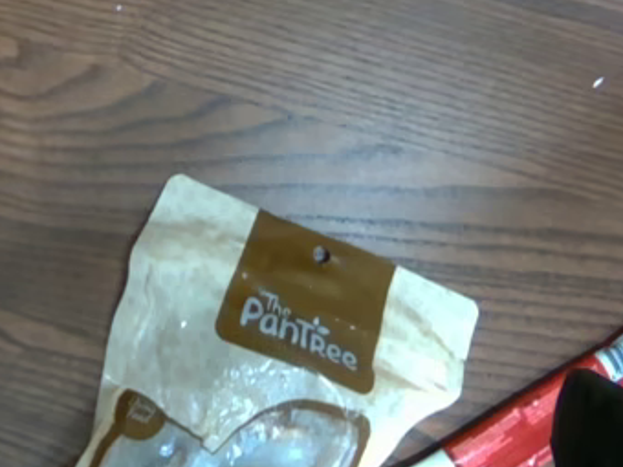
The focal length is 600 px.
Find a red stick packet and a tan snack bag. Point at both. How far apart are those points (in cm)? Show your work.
Red stick packet: at (488, 456), depth ≈ 26.7 cm
Tan snack bag: at (288, 345), depth ≈ 24.7 cm
Gap across the image ≈ 10.8 cm
Depth gap = 26.7 - 24.7 = 2.0 cm
Distance = √(gap across the image² + depth gap²) = √(10.8² + 2.0²) = 11.0 cm
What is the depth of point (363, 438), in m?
0.26
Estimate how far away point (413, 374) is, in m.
0.26
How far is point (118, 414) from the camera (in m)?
0.26
